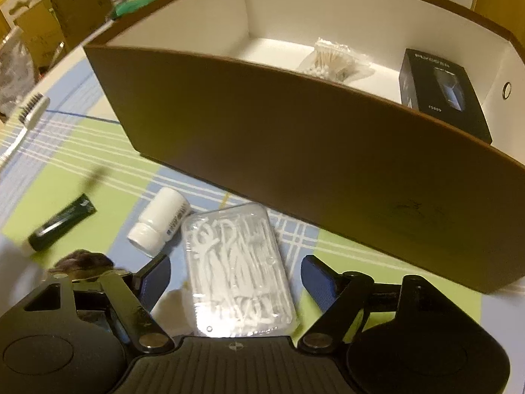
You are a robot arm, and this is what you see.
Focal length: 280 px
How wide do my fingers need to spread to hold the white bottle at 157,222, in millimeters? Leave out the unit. 28
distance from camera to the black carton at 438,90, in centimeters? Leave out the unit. 20.0
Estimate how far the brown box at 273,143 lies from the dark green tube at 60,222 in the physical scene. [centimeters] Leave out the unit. 19.2
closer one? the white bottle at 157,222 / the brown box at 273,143 brown box
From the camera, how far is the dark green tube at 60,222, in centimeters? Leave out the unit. 21.1
